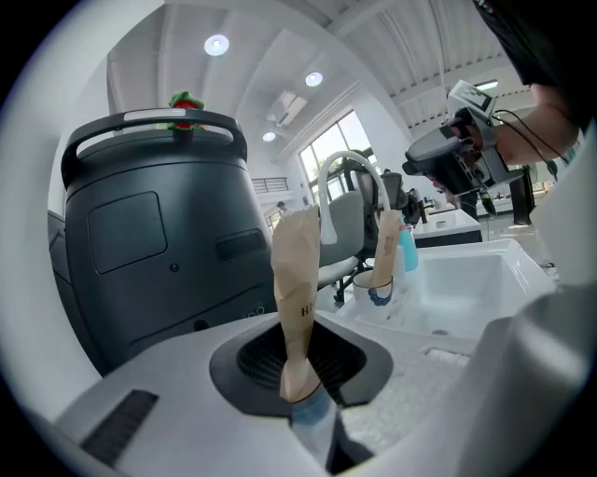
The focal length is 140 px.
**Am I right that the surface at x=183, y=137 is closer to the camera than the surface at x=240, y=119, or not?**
yes

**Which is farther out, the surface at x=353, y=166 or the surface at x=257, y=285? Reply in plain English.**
The farther one is the surface at x=353, y=166.

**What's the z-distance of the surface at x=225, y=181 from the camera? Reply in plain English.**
About 0.301 metres.

